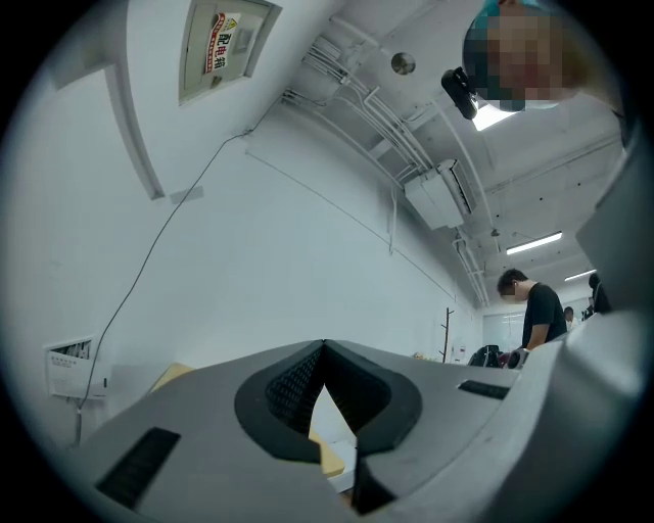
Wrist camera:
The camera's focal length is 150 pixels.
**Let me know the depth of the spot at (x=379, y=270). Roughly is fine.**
1.4m

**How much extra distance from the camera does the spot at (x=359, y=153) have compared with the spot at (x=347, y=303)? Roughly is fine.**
0.5m

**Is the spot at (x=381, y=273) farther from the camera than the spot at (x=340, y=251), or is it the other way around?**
the spot at (x=381, y=273)

